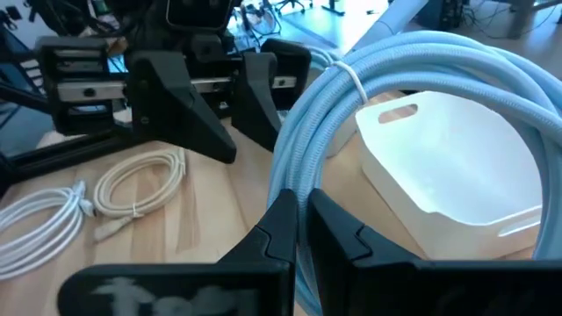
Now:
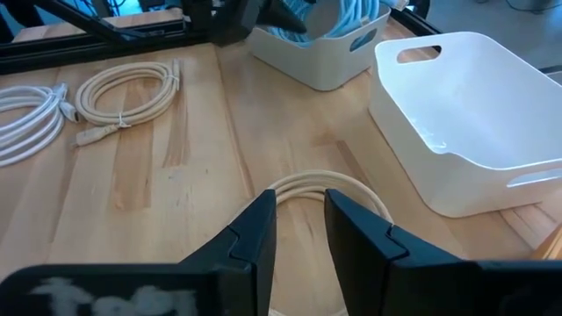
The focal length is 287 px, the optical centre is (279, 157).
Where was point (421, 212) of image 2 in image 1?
hidden
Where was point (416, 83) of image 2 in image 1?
[401, 140]
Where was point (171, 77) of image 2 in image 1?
[178, 163]
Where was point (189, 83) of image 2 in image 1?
[194, 166]
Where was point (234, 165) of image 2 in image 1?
hidden
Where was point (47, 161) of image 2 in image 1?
[69, 261]
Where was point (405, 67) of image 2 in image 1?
[387, 126]
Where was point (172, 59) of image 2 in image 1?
hidden
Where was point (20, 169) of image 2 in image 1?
[44, 272]
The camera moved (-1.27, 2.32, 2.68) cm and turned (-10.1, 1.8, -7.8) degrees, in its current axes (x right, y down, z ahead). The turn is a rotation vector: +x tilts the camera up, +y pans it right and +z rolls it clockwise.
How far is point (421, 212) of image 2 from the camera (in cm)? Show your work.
Same point in image 1: hidden, so can't triangulate
Estimated depth ~ 26.7 cm
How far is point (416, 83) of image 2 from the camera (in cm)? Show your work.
Same point in image 1: (401, 140)
Lens distortion: small
With the camera's turn undone = (401, 140) rotated by (10.1, -1.8, 7.8) degrees = (398, 105)
Shift in y = 105 - 83 = 22 px
Pixels from centre = 105 - 157 = -52 px
Depth = (focal length * move down - pixels from centre * move ahead) / shift = (287 * 2.32 - (-52) * 2.68) / 22 = (665.84 - (-139.36)) / 22 = 805.2 / 22 = 36.6 cm
